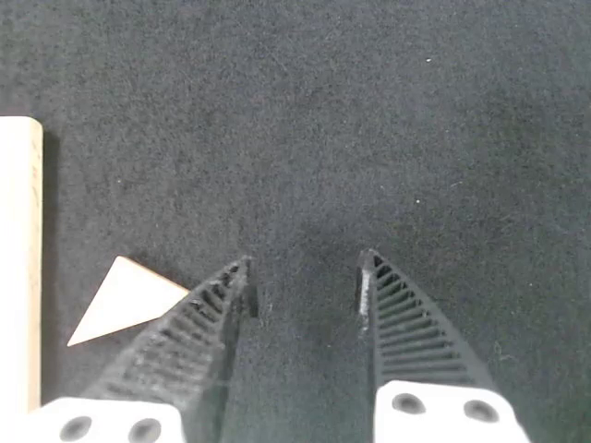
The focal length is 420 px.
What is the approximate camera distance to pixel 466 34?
18.6 cm

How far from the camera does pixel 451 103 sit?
0.180m

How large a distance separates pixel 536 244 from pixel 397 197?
59 mm

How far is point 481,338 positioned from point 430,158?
0.074m

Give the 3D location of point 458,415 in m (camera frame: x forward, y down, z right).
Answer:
(0.074, 0.035, 0.030)

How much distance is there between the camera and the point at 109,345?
0.155 m

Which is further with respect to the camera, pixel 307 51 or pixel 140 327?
pixel 307 51

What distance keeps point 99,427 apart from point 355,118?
143 mm

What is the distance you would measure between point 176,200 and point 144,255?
2.4 cm

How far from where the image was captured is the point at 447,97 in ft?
0.591

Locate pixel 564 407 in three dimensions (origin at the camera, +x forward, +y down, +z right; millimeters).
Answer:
(162, 75, 107)

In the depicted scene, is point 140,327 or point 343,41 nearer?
point 140,327

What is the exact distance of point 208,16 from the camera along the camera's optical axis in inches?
7.09

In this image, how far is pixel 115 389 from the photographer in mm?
81

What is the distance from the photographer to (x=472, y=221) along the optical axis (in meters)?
0.172

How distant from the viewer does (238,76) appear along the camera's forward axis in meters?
0.176
